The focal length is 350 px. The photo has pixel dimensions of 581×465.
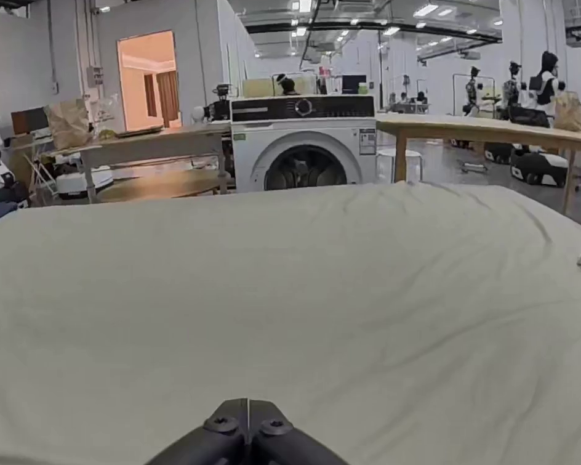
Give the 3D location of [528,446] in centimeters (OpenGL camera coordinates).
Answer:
(20.2, -16.9, -21.0)

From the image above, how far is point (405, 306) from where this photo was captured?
0.42m

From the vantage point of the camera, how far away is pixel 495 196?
0.88m

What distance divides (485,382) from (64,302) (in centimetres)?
54.2

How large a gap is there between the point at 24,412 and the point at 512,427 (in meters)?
0.45

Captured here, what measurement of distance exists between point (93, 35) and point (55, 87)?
4.054 feet

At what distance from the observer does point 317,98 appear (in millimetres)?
1316

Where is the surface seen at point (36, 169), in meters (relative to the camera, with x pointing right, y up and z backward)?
(-3.239, 0.869, -3.667)

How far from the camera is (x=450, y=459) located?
215 millimetres

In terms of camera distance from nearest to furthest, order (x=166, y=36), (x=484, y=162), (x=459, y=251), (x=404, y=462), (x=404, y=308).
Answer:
(x=404, y=462) → (x=404, y=308) → (x=459, y=251) → (x=484, y=162) → (x=166, y=36)

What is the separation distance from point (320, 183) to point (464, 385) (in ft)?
4.05

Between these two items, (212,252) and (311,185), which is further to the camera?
(311,185)

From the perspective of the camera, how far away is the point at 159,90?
6306 millimetres

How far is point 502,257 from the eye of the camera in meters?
0.53

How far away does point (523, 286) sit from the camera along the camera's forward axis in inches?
17.46

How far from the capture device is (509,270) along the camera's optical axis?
0.49 metres

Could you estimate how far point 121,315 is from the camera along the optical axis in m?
0.41

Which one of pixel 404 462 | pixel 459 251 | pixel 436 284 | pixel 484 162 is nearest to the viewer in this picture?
pixel 404 462

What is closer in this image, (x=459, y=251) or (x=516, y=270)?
(x=516, y=270)

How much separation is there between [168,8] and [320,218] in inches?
252.29

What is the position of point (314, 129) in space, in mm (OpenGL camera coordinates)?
(99, 408, -1350)

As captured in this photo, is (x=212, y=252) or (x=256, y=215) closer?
(x=212, y=252)

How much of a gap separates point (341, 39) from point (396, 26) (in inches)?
49.12
